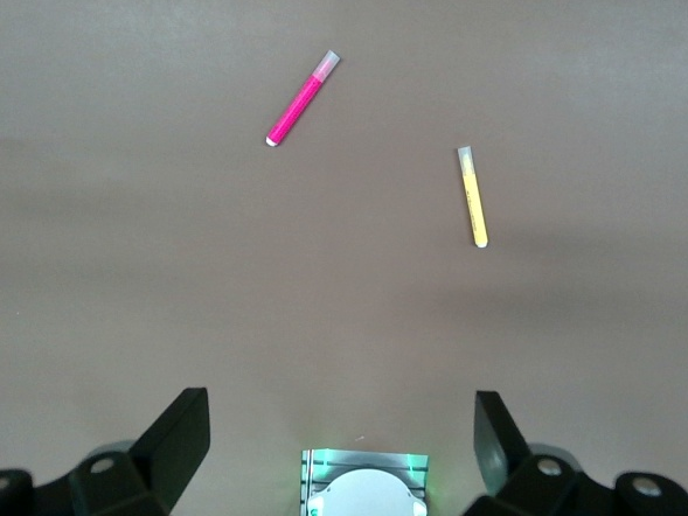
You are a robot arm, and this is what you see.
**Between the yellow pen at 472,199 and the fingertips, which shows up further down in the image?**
the fingertips

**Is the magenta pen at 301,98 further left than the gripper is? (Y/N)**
Y

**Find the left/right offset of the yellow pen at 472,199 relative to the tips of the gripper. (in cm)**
13.7 cm to the right

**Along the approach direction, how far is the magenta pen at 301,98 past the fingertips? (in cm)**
around 39.9 cm

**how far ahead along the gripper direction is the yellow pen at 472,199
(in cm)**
around 42.1 cm

